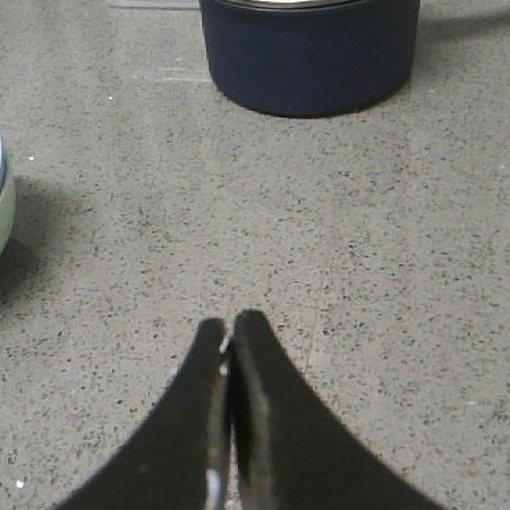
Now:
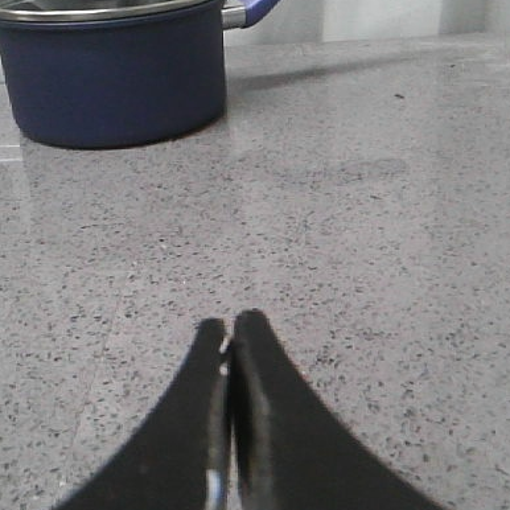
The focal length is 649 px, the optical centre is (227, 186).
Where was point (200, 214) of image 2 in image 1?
[386, 218]
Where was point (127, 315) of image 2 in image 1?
[325, 331]
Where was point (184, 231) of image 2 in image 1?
[371, 239]
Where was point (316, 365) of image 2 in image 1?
[491, 419]
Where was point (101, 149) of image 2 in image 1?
[289, 117]
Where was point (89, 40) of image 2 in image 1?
[291, 24]
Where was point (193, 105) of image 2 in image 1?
[382, 78]
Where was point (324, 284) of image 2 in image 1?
[504, 326]
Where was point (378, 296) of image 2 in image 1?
out of view
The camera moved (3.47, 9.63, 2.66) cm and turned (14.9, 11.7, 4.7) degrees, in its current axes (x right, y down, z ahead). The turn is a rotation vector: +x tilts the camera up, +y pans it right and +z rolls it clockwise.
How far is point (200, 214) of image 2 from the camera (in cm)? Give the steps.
In image 1: (386, 218)
Lens distortion: small
Corrected for the turn = (386, 218) rotated by (-14.9, -11.7, -4.7) degrees = (263, 382)
Parallax in y = 382 - 214 = 168 px
Pixels from centre = 382 - 186 = 196 px
Depth = (focal length * move down - pixels from centre * move ahead) / parallax = (649 * 9.63 - 196 * 2.66) / 168 = (6249.87 - 521.36) / 168 = 5728.51 / 168 = 34.1 cm
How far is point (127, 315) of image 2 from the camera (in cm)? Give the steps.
In image 1: (325, 331)
Lens distortion: small
Corrected for the turn = (325, 331) rotated by (-14.9, -11.7, -4.7) degrees = (214, 517)
Parallax in y = 517 - 315 = 202 px
Pixels from centre = 517 - 186 = 331 px
Depth = (focal length * move down - pixels from centre * move ahead) / parallax = (649 * 9.63 - 331 * 2.66) / 202 = (6249.87 - 880.46) / 202 = 5369.41 / 202 = 26.6 cm
